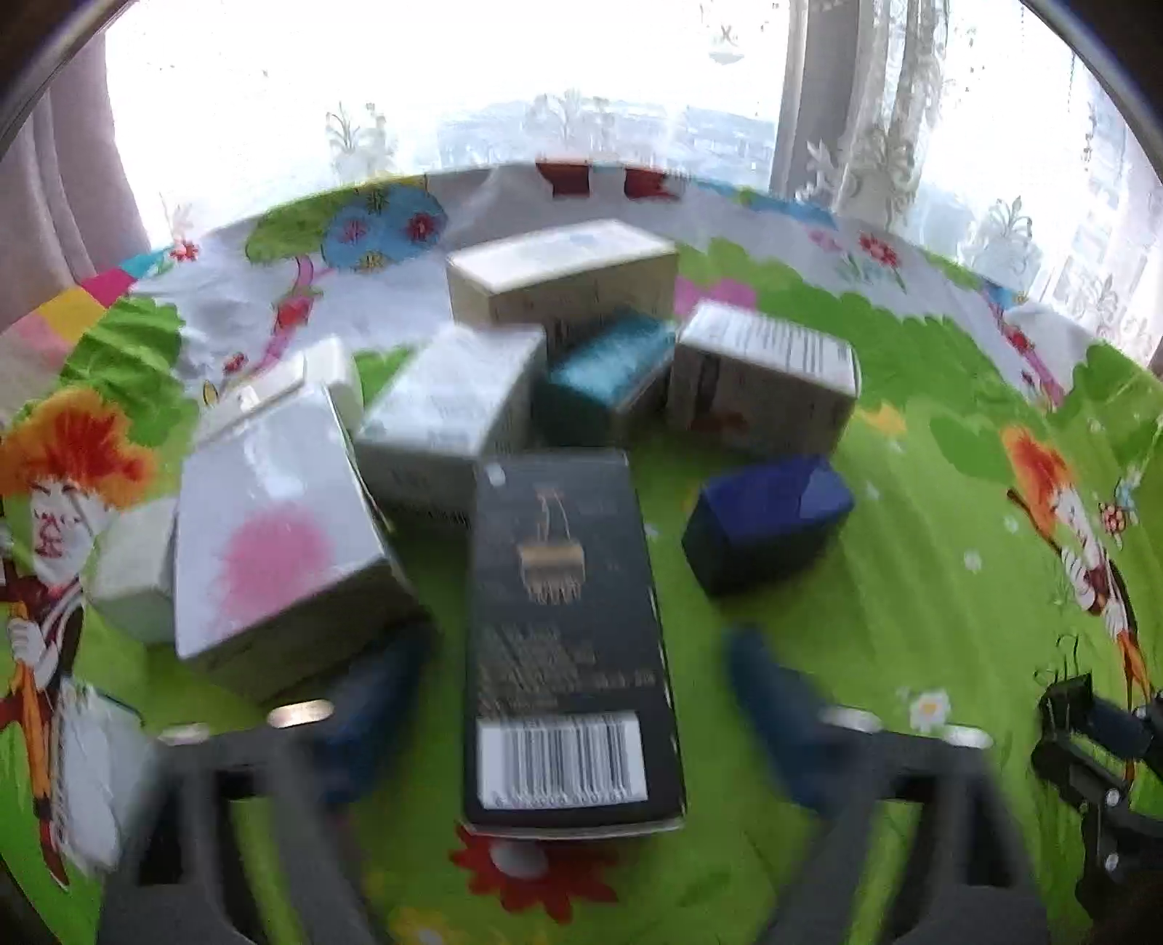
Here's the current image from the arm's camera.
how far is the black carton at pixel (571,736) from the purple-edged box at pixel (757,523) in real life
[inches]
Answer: Approx. 3.0 in
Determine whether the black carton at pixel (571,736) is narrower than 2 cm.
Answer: No
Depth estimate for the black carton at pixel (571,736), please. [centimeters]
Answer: Approx. 7.0 cm
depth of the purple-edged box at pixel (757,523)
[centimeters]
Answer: Approx. 11.4 cm
